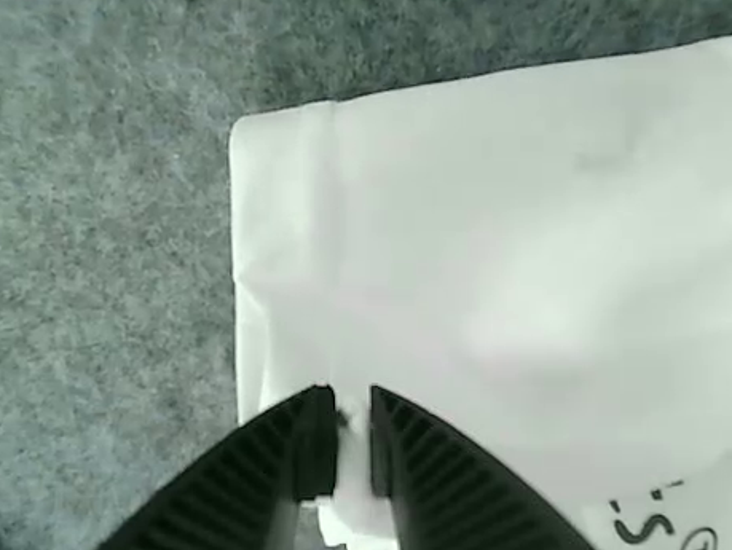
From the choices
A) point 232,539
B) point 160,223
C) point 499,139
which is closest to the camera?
point 232,539

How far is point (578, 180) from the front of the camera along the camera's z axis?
141mm

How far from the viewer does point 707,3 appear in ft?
0.48

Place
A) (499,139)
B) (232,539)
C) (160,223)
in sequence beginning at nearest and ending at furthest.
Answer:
(232,539) < (499,139) < (160,223)

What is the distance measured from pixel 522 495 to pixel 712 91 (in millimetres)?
88

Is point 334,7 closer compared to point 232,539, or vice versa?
point 232,539

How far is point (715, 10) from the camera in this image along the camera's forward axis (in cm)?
14.6

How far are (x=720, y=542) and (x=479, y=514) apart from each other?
0.300 feet

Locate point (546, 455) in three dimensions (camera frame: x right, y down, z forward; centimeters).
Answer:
(3.9, 3.9, 15.3)

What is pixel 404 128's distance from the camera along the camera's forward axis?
0.471 feet

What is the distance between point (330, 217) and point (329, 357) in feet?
0.10

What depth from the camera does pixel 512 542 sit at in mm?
91

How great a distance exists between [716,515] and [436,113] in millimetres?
107

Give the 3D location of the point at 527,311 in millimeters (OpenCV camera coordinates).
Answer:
(33, 8, 147)

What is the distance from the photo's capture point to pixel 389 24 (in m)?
0.15

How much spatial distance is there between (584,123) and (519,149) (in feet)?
0.04

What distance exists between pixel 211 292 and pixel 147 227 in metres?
0.02

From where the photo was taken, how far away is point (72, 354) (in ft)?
0.57

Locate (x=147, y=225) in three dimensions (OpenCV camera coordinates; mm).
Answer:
(-49, -11, 163)

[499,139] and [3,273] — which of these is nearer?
[499,139]

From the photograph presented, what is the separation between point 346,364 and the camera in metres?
0.15

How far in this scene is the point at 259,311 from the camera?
149 mm
